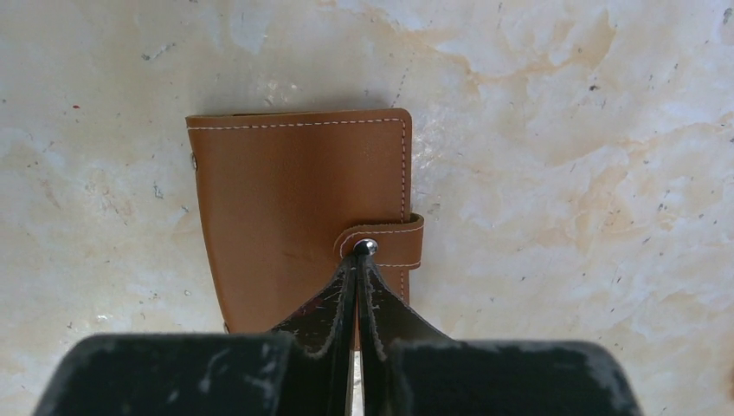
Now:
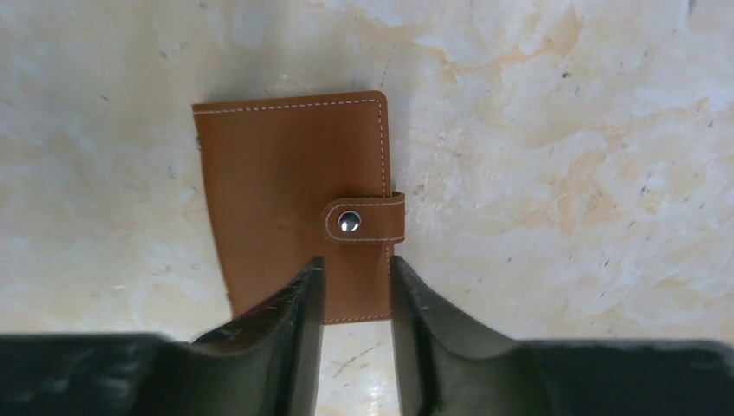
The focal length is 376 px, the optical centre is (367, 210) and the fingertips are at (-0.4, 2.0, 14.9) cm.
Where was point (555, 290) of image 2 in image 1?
[566, 307]
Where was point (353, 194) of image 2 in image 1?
[370, 220]
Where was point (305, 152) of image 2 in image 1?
[316, 175]
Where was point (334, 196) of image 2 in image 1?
[349, 222]
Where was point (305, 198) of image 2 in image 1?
[317, 223]
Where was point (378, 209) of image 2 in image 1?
[397, 236]
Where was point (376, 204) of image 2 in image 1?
[396, 231]
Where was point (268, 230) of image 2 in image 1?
[272, 258]
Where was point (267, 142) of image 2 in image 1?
[273, 163]
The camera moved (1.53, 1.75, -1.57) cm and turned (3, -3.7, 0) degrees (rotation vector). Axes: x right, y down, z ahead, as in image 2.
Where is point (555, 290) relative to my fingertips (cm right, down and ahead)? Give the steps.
Match in image 1: (566, 307)
Lens distortion: small
Corrected for the turn = (566, 307) rotated by (-3, 3.7, 0) degrees = (602, 332)
Shift in x = 602 - 555 = 47 px
Pixels from centre = 602 - 367 = 235 px
Depth = (focal length * move right - pixels from centre * move ahead) / shift = (376 * 1.53 - 235 * (-1.57)) / 47 = (575.28 - (-368.95)) / 47 = 944.23 / 47 = 20.1 cm
Right of the camera = (x - centre x) * depth / focal length = (555 - 367) * 20.1 / 376 = 10.1 cm
Down from the camera = (y - centre y) * depth / focal length = (290 - 210) * 20.1 / 376 = 4.3 cm
From the fingertips = (right, down, depth) - fingertips = (10.1, 4.3, 20.1) - (-0.4, 2.0, 14.9) = (10.5, 2.3, 5.2) cm
Would the fingertips close on that exact spot? no
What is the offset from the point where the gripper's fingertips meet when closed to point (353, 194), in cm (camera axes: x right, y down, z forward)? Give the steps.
Match in image 1: (370, 220)
Lens distortion: small
Corrected for the turn = (370, 220) rotated by (-3, 3.7, 0) degrees = (394, 240)
Shift in y = 240 - 194 = 46 px
Pixels from centre = 240 - 210 = 30 px
Depth = (focal length * move down - pixels from centre * move ahead) / shift = (376 * 1.75 - 30 * (-1.57)) / 46 = (658 - (-47.1)) / 46 = 705.1 / 46 = 15.3 cm
Right of the camera = (x - centre x) * depth / focal length = (353 - 367) * 15.3 / 376 = -0.6 cm
Down from the camera = (y - centre y) * depth / focal length = (194 - 210) * 15.3 / 376 = -0.7 cm
From the fingertips = (right, down, depth) - fingertips = (-0.6, -0.7, 15.3) - (-0.4, 2.0, 14.9) = (-0.2, -2.7, 0.4) cm
Would the fingertips close on that exact spot? no
